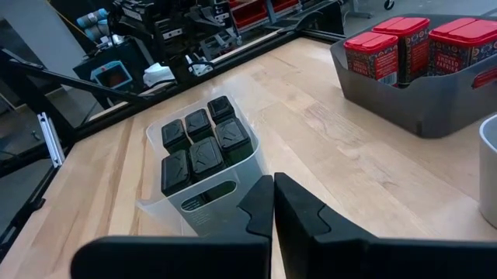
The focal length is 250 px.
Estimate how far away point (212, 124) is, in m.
0.327
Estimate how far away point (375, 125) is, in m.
0.332
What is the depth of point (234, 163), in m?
0.261
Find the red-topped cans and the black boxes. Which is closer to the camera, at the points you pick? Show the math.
Red-topped cans: at (377, 56), depth ≈ 32.3 cm
Black boxes: at (203, 156), depth ≈ 25.7 cm
Comparison: 25.7 < 32.3
Answer: black boxes
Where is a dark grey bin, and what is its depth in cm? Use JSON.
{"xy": [435, 109], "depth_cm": 25.5}
